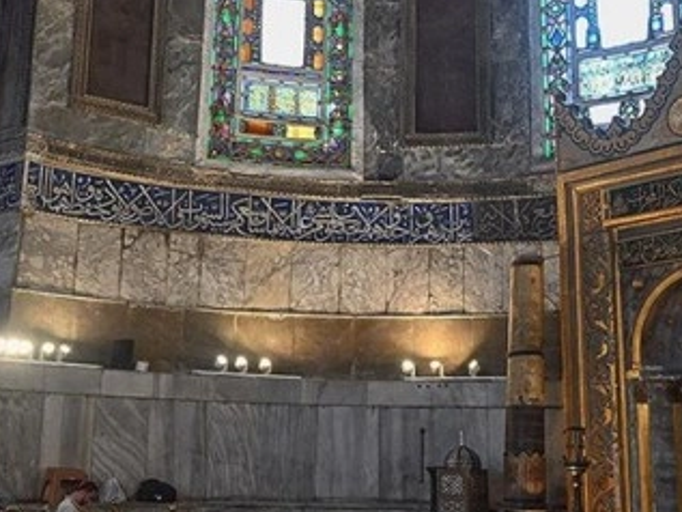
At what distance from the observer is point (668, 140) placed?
901cm

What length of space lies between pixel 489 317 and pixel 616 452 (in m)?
2.18

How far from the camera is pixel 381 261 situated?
34.9 ft

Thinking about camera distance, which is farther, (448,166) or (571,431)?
(448,166)

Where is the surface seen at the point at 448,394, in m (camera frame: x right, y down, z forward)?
(1.13, 1.45, 9.98)

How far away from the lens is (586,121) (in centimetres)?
968

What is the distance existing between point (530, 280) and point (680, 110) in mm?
2093

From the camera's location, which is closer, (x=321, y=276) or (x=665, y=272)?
(x=665, y=272)

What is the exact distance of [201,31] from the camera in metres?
11.0

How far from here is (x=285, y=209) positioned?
10.7 meters

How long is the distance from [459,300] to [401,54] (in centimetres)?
302

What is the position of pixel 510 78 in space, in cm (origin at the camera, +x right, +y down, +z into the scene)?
(194, -202, 1104)

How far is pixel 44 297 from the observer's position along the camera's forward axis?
30.7 feet

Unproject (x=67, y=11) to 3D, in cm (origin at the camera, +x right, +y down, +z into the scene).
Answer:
(-285, -254, 1019)

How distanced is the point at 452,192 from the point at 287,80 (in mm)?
2397

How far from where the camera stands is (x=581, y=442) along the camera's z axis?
888 cm

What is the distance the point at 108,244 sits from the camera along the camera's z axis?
9854 mm

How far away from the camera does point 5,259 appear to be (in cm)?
941

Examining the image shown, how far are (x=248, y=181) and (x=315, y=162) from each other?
908 mm

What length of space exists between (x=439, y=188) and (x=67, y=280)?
4.14 metres
